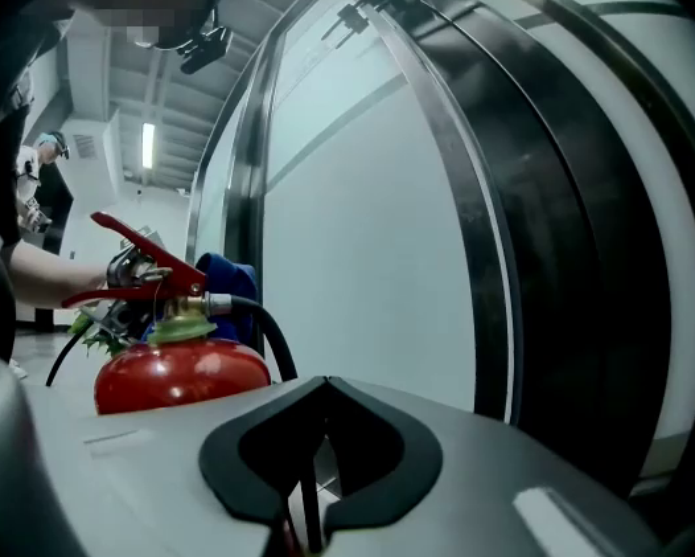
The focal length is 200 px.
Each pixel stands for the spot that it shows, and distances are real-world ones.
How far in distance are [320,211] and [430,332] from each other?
308 mm

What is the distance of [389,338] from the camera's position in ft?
0.927

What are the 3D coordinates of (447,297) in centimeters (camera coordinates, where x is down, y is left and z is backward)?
(2.2, -12.2, -23.2)

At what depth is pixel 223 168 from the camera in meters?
1.154

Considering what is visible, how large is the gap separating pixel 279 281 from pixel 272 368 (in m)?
0.238

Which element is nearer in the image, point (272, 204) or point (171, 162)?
point (272, 204)

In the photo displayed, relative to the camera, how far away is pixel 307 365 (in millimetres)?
405

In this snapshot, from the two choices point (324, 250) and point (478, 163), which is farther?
point (324, 250)

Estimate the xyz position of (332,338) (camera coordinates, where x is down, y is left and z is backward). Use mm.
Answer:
(110, 28, -359)

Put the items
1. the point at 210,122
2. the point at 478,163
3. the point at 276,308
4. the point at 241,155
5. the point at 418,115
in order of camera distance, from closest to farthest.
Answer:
the point at 478,163, the point at 418,115, the point at 276,308, the point at 241,155, the point at 210,122

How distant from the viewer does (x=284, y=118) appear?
567 mm

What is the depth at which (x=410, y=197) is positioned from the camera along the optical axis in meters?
0.272

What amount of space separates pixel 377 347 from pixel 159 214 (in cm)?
414.2

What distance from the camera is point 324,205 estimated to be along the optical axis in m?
0.396

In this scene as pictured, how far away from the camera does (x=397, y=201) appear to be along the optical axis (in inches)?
11.26

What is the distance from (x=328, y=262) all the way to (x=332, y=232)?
0.192ft

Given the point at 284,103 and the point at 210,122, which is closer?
the point at 284,103

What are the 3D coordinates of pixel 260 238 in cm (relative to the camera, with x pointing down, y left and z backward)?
(-12.6, 26.9, -58.8)

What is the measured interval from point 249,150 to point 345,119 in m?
0.546

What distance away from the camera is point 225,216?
24.39 inches

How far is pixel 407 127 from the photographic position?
0.275m

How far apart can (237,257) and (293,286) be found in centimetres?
31.3

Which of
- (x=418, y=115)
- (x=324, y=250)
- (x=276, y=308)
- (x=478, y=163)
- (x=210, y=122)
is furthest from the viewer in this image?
(x=210, y=122)
